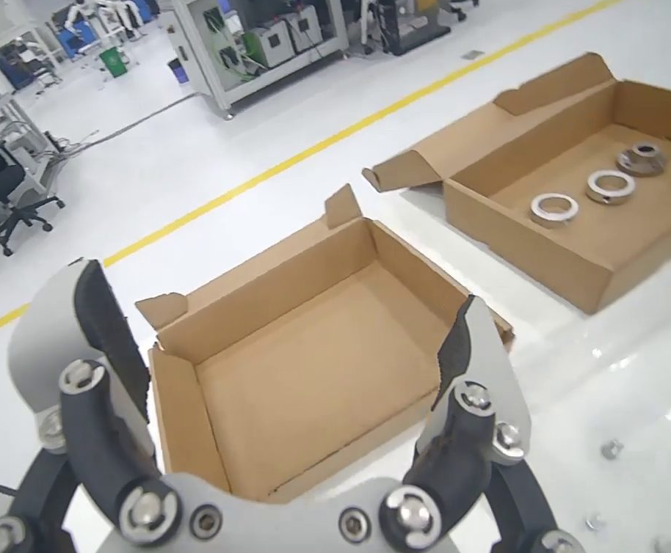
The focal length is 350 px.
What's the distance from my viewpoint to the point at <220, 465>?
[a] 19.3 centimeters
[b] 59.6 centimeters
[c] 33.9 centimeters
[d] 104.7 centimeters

[c] 33.9 centimeters

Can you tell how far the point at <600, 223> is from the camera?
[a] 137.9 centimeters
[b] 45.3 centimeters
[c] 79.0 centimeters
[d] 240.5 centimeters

[b] 45.3 centimeters

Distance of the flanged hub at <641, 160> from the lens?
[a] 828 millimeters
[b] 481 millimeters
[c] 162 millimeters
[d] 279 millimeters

[b] 481 millimeters

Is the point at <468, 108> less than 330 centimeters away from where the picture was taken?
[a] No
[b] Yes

[b] Yes

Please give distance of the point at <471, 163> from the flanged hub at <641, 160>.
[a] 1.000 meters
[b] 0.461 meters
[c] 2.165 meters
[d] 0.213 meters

[d] 0.213 meters

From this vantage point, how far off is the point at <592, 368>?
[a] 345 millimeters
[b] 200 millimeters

[a] 345 millimeters

